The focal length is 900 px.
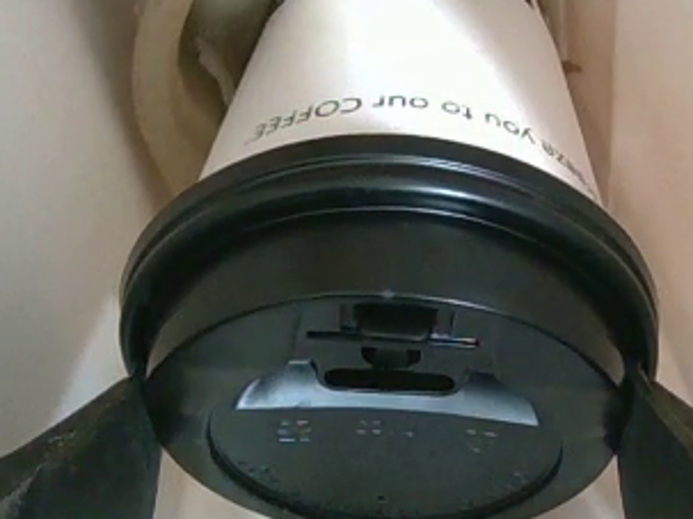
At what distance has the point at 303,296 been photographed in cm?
12.0

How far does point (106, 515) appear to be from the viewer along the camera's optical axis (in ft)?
0.39

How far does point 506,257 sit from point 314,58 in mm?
62

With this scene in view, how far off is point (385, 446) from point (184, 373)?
1.32 inches

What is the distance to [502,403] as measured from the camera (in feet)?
0.44

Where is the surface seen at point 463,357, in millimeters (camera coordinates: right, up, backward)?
(16, -14, -125)

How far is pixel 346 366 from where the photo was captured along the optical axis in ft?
0.42

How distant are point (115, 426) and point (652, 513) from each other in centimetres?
7.4

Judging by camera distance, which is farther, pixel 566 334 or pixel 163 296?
pixel 163 296

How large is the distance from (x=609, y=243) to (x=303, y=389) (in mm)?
51

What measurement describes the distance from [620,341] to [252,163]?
0.204 ft

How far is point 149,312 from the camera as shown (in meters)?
0.15

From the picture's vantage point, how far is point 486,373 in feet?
0.44

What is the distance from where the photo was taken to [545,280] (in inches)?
4.96

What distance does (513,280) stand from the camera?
4.83 inches

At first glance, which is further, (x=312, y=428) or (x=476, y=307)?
(x=312, y=428)

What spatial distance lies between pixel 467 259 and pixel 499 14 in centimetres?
7.7

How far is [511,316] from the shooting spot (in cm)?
11.8

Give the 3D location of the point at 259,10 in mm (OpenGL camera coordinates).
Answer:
(-20, 58, -213)

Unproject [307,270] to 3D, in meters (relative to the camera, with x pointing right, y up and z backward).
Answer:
(-0.005, -0.002, -0.123)
